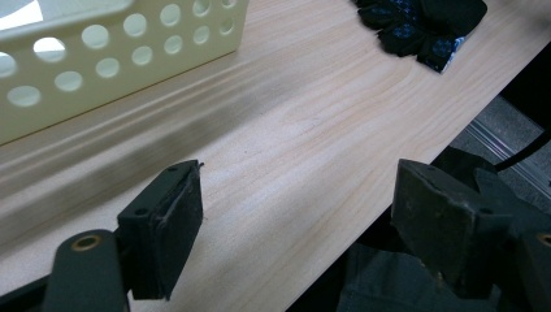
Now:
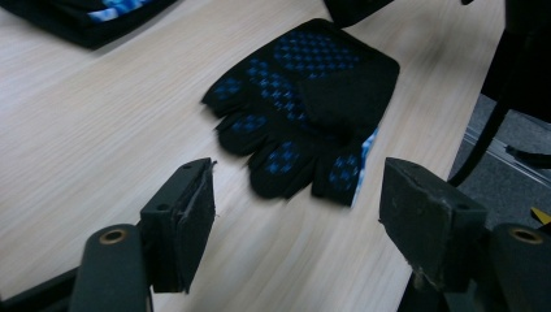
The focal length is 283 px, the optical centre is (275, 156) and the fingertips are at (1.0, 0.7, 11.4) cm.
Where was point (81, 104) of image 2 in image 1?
out of view
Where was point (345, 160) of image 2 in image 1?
[443, 42]
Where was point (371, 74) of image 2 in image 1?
[466, 2]
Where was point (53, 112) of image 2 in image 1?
out of view
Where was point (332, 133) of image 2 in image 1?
[435, 27]
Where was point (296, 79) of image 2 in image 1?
out of view
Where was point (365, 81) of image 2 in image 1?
[461, 6]
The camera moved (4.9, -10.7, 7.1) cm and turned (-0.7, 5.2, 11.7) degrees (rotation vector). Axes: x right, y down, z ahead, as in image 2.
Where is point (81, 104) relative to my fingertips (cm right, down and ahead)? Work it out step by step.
In image 1: out of view, so can't triangulate
Estimated depth ≈ 13.9 cm
Right of the camera ≈ -9.7 cm
Down from the camera ≈ -2.6 cm
Offset = (right, down, depth) − fingertips = (-9.7, -2.6, 13.9) − (1.0, 0.7, 11.4) = (-10.7, -3.3, 2.5) cm
Would the fingertips close on that exact spot? no
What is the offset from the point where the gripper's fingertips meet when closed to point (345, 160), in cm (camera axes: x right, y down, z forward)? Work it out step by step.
In image 1: (443, 42)
Lens distortion: small
Corrected for the turn = (443, 42) rotated by (0.7, -5.2, -11.7) degrees = (386, 15)
Parallax in y = 15 − 160 = -145 px
Pixels from centre = 15 − 156 = -141 px
Depth = (focal length × move down − pixels from centre × move ahead) ÷ parallax = (283 × (-10.7) − (-141) × 7.1) ÷ (-145) = (-3028.1 − (-1001.1)) ÷ (-145) = -2027 ÷ (-145) = 14.0 cm
Right of the camera = (x − centre x) × depth ÷ focal length = (345 − 275) × 14.0 ÷ 283 = 3.5 cm
Down from the camera = (y − centre y) × depth ÷ focal length = (160 − 156) × 14.0 ÷ 283 = 0.2 cm
Offset = (right, down, depth) − fingertips = (3.5, 0.2, 14.0) − (1.0, 0.7, 11.4) = (2.5, -0.5, 2.6) cm
Would the fingertips close on that exact spot? no
